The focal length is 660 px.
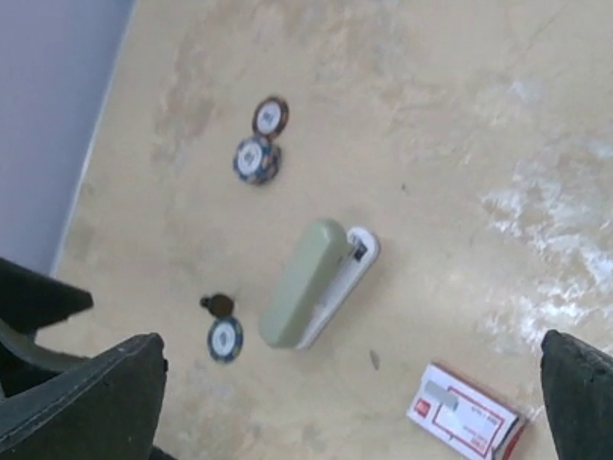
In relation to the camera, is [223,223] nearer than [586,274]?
No

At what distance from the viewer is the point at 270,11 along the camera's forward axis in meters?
0.62

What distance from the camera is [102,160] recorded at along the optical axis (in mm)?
738

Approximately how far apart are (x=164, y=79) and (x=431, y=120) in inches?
13.04

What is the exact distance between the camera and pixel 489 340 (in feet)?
1.35

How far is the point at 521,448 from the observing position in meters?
0.38

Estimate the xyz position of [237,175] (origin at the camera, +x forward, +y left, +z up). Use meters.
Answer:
(0.596, 0.060, 0.048)

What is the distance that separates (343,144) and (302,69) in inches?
3.57

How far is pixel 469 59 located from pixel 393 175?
0.320ft

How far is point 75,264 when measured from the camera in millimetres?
729

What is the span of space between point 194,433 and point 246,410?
6.2 cm

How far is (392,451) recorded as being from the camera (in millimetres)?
437

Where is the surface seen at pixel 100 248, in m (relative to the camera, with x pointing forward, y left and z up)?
(0.705, 0.213, -0.020)

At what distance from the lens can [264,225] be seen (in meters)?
0.56

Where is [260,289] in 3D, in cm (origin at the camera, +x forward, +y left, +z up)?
(54.7, 3.7, -4.9)

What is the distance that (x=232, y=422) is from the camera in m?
0.54

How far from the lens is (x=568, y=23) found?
1.399ft

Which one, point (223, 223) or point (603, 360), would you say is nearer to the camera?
point (603, 360)

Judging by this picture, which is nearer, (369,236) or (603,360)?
(603,360)

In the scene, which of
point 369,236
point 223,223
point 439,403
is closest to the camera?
point 439,403

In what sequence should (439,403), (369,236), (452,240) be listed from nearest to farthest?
(439,403)
(452,240)
(369,236)

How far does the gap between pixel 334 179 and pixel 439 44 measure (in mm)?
128

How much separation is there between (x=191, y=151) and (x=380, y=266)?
9.96 inches
